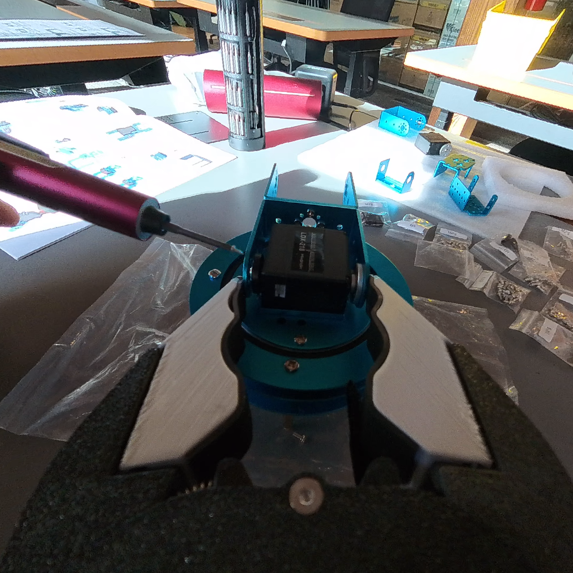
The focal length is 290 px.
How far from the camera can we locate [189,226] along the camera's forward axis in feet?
1.069

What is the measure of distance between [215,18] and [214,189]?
6.984 feet

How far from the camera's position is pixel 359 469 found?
155mm

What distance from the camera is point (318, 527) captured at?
0.147 feet

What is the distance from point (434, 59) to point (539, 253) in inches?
42.66

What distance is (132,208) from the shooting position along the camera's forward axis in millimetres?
130

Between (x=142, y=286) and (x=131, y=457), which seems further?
(x=142, y=286)

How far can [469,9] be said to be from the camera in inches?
74.98

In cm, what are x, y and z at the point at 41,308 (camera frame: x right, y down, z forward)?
(-18.7, 1.9, 24.4)

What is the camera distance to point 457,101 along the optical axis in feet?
3.545

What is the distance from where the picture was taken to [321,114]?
59.6 centimetres

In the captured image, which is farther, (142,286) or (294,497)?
(142,286)

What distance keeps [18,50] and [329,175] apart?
865 mm

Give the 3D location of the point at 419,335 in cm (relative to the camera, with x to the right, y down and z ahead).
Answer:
(4.4, 1.6, 9.0)

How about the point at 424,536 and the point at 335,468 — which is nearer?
the point at 424,536

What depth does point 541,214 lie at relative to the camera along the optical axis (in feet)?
1.204

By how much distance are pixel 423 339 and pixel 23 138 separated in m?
0.550

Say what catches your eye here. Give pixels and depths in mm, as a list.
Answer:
- black bit holder (242, 60): 392 mm
- instruction sheet (111, 143): 443 mm
- black servo (304, 265): 136 mm
- screwdriver (73, 193): 129 mm
- blue metal bracket (302, 210): 174 mm
- red case (286, 96): 533 mm
